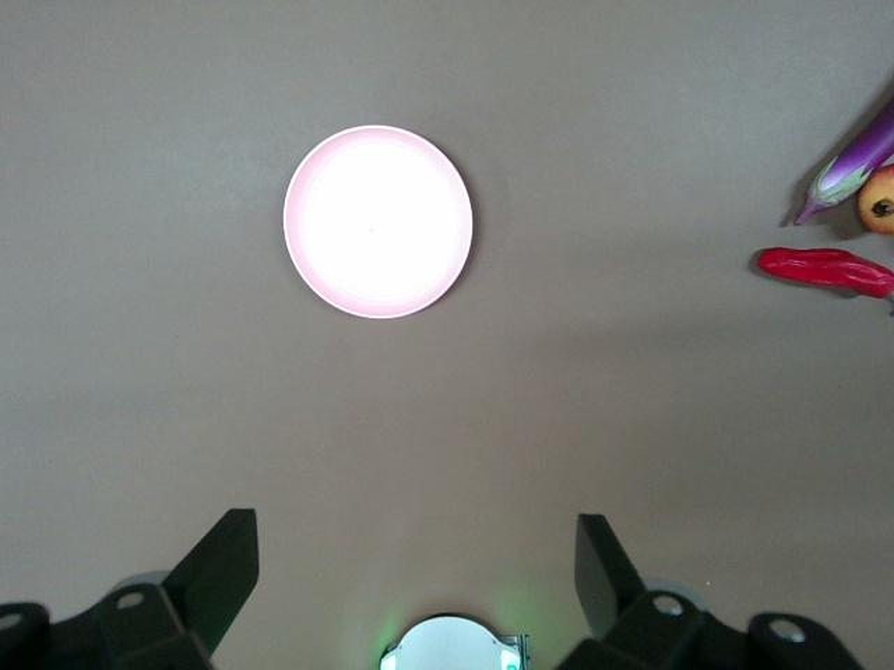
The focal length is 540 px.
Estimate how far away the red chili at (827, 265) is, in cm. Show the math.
True size ≈ 3.6 cm
Edge pixels: (823, 283), (831, 249)
Size in the image = √((831 − 823)² + (283 − 249)²) = 35 px
Distance = focal length × true size ÷ size in the image = 540 × 3.6 ÷ 35 = 55.5 cm
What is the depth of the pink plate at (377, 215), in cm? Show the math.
True size ≈ 19.9 cm
Edge pixels: (377, 126), (377, 317)
Size in the image = 317 − 126 = 191 px
Distance = focal length × true size ÷ size in the image = 540 × 19.9 ÷ 191 = 56.3 cm
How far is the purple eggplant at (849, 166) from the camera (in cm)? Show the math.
True size ≈ 3.4 cm
Edge pixels: (839, 156), (863, 181)
Size in the image = √((863 − 839)² + (181 − 156)²) = 35 px
Distance = focal length × true size ÷ size in the image = 540 × 3.4 ÷ 35 = 52.5 cm
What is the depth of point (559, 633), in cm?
72.1
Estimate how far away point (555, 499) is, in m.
0.669
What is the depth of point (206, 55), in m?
0.550
